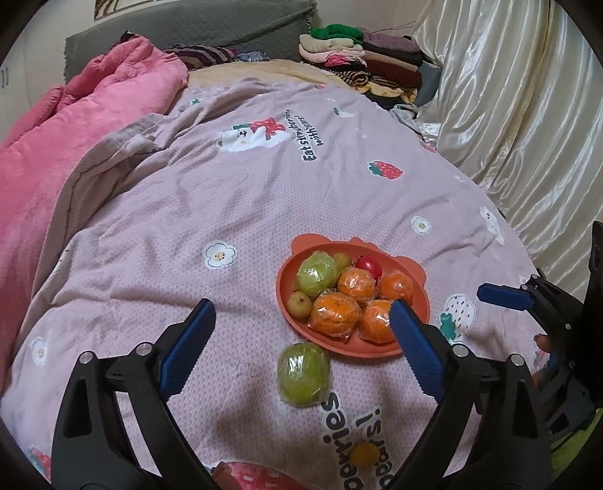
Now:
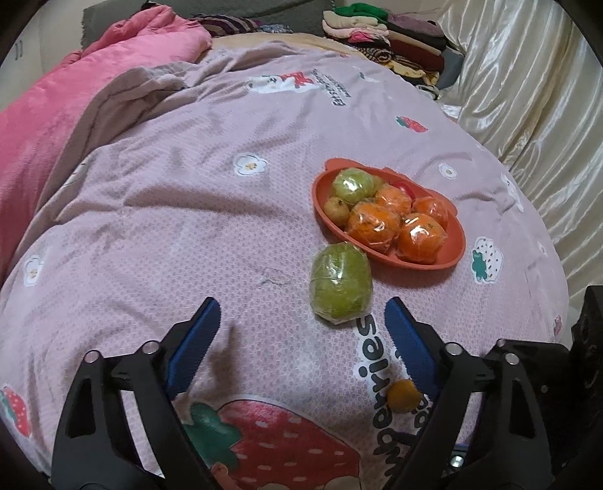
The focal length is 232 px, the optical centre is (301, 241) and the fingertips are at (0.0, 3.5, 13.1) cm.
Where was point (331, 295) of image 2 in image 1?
[292, 390]
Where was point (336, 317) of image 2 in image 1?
[299, 404]
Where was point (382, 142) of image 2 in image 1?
[352, 203]
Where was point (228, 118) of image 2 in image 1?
[196, 194]
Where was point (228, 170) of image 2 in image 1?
[199, 263]
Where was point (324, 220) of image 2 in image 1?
[287, 317]
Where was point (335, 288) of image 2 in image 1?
[296, 385]
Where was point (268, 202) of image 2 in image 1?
[236, 302]
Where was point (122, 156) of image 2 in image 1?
[101, 243]
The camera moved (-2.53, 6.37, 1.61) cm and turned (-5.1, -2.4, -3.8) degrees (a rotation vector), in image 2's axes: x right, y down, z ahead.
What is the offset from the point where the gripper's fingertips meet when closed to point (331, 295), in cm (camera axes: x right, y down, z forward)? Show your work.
Match in image 1: (292, 390)
Lens distortion: too large to triangulate
Depth ≈ 13.9 cm
Right of the camera = (x − centre x) × depth ÷ focal length = (331 − 301) × 13.9 ÷ 232 = 1.8 cm
Down from the camera = (y − centre y) × depth ÷ focal length = (295 − 241) × 13.9 ÷ 232 = 3.2 cm
From the fingertips = (right, down, depth) − fingertips = (1.8, 3.2, 13.9) − (0.0, 3.5, 13.1) = (1.8, -0.3, 0.8) cm
Is that point where the fingertips would close? maybe
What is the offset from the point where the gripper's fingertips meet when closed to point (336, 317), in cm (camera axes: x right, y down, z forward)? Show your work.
Match in image 1: (299, 404)
Lens distortion: too large to triangulate
Depth ≈ 14.1 cm
Right of the camera ≈ 2.3 cm
Down from the camera ≈ 4.8 cm
From the fingertips = (right, down, depth) − fingertips = (2.3, 4.8, 14.1) − (0.0, 3.5, 13.1) = (2.3, 1.3, 1.0) cm
Is that point where the fingertips would close? maybe
